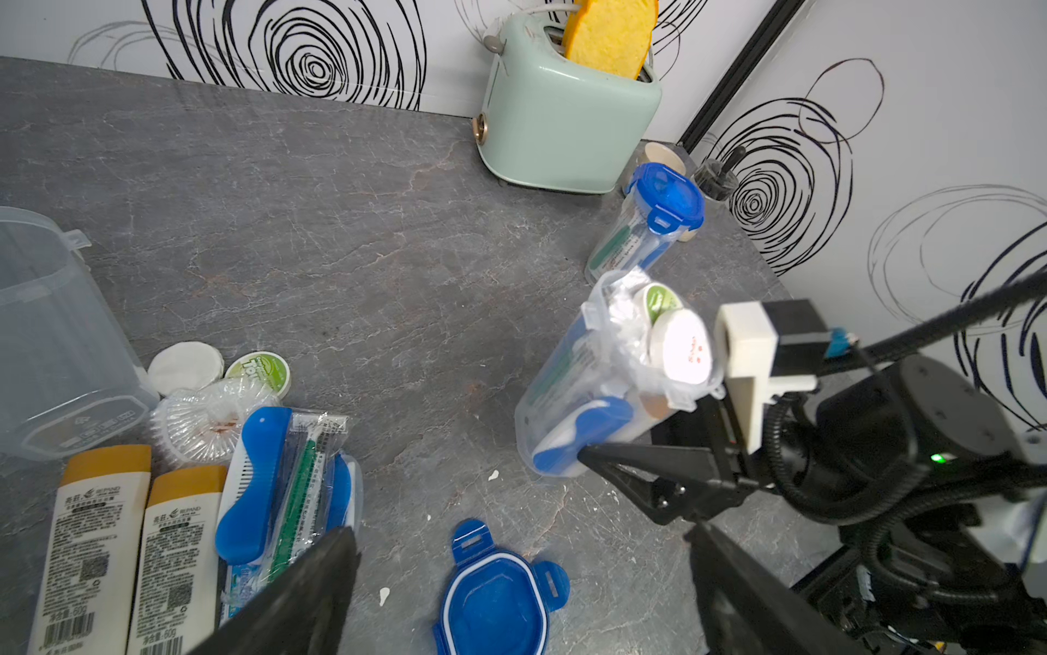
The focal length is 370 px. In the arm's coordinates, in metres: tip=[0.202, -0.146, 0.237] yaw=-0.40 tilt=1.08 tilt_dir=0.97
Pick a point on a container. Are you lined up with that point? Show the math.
Container: pixel (96, 383)
Where the gripper would land, going straight down: (415, 568)
Offset right in the picture ≈ -0.213 m
Offset up in the picture ≈ 0.089 m
Picture right, in the arm's axes = (cos(yaw), sin(yaw)) = (cos(-0.40), sin(-0.40)) = (0.921, -0.389)
Picture up, in the arm's axes = (-sin(yaw), cos(yaw)) = (0.389, 0.921)
Move = offset right × picture right + offset up × picture up = -0.213 × (0.921, -0.389) + 0.089 × (0.389, 0.921) = (-0.162, 0.165) m
Goal = tip + move = (0.202, -0.146) + (-0.162, 0.165) = (0.040, 0.019) m
Distance to move = √((-0.162)² + 0.165²) = 0.231 m
Lined up (within 0.02 m)? 0.231 ≥ 0.02, so no
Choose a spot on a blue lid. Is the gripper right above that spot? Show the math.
Blue lid: pixel (671, 198)
Where the gripper would land, going straight down: (415, 568)
Offset right in the picture ≈ 0.204 m
Offset up in the picture ≈ 0.315 m
Picture right, in the arm's axes = (cos(yaw), sin(yaw)) = (cos(-0.40), sin(-0.40)) = (0.921, -0.389)
Picture up, in the arm's axes = (-sin(yaw), cos(yaw)) = (0.389, 0.921)
Move = offset right × picture right + offset up × picture up = 0.204 × (0.921, -0.389) + 0.315 × (0.389, 0.921) = (0.310, 0.211) m
Goal = tip + move = (0.202, -0.146) + (0.310, 0.211) = (0.512, 0.065) m
Distance to move = √(0.310² + 0.211²) = 0.375 m
Lined up (within 0.02 m)? 0.375 ≥ 0.02, so no
